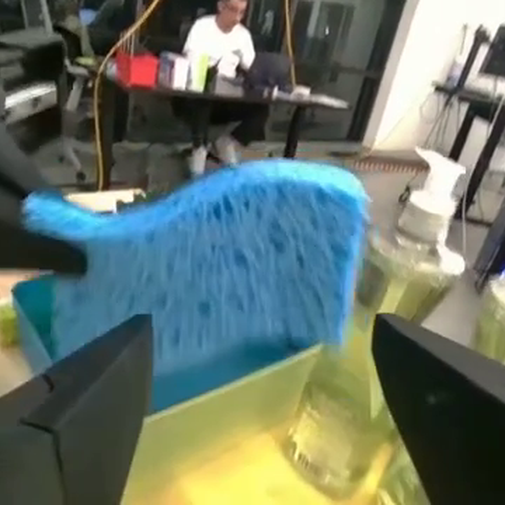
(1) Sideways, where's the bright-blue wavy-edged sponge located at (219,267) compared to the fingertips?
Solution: left: 13 mm
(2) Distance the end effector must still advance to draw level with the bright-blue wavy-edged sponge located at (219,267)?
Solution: 15 mm
